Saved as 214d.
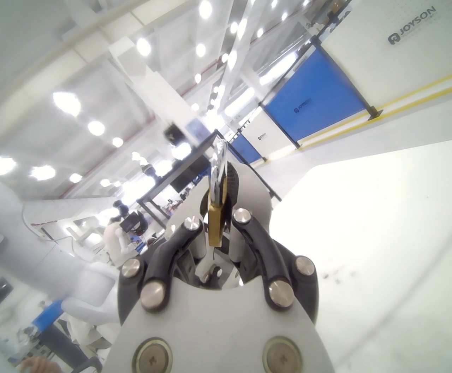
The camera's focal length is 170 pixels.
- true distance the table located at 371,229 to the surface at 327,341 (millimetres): 201
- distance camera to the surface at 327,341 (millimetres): 211
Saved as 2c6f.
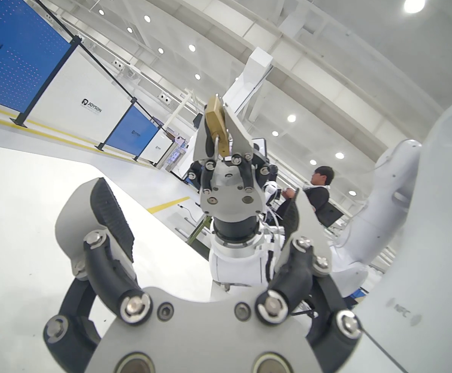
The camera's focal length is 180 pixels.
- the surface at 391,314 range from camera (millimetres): 185
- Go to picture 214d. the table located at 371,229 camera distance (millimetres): 298
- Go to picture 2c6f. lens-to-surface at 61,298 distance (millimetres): 197
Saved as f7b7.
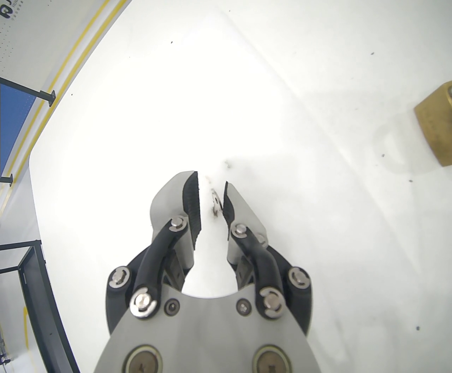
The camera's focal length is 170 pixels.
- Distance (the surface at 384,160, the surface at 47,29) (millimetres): 2272
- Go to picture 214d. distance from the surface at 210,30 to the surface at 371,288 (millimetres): 4342
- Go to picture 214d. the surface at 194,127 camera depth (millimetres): 2767
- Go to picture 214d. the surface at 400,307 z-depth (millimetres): 181
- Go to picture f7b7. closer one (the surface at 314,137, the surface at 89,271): surface at 314,137
